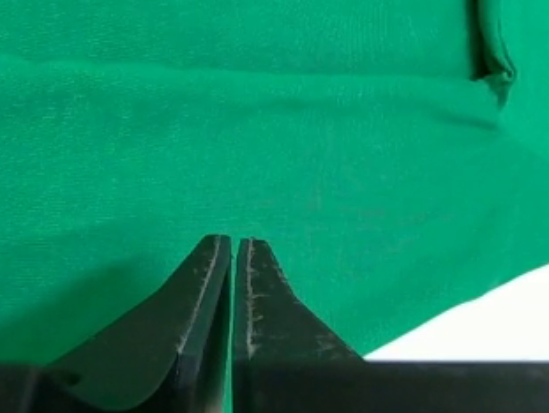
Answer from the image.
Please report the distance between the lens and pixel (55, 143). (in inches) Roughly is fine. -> 6 inches
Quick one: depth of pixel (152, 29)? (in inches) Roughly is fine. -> 7 inches
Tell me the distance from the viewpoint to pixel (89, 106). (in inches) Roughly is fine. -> 6 inches
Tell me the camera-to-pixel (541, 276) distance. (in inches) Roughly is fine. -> 14 inches
